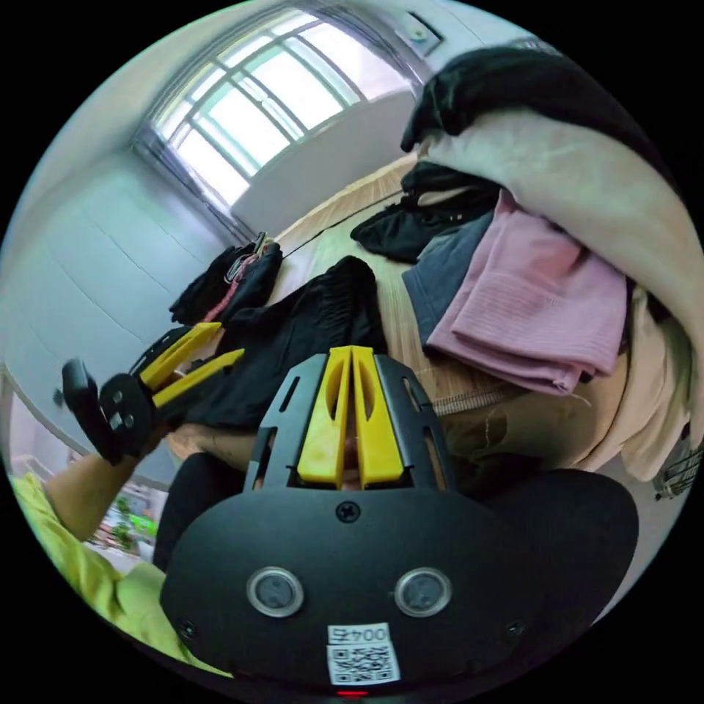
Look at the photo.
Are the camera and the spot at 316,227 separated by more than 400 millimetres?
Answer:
Yep.
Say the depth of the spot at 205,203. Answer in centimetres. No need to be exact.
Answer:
It's roughly 171 centimetres from the lens.
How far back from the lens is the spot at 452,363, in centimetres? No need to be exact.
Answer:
Estimated at 22 centimetres.
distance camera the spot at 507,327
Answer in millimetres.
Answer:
Roughly 159 millimetres.
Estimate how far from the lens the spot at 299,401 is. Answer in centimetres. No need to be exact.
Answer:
Its depth is about 8 centimetres.
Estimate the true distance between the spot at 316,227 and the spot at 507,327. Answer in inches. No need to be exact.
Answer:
Around 41 inches, point to point.
